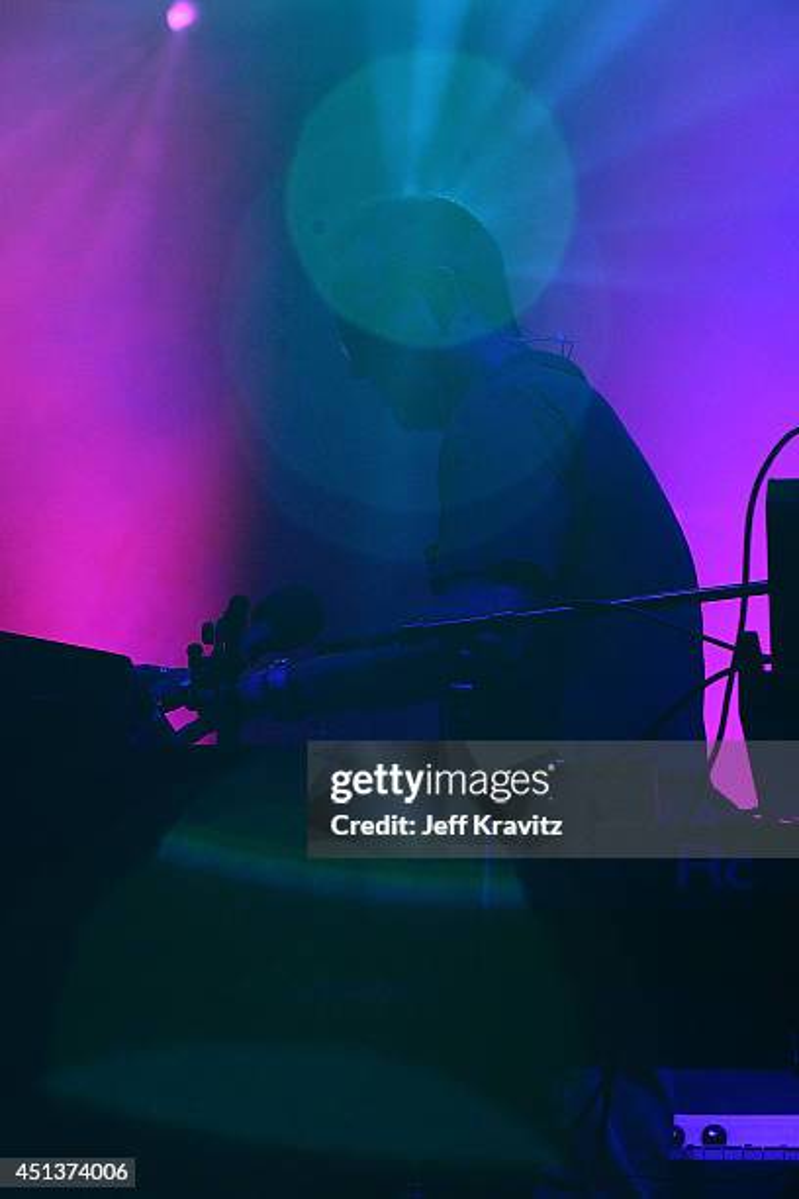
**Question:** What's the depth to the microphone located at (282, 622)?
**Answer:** 1.78 m

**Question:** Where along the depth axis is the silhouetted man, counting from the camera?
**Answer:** 1.77 m

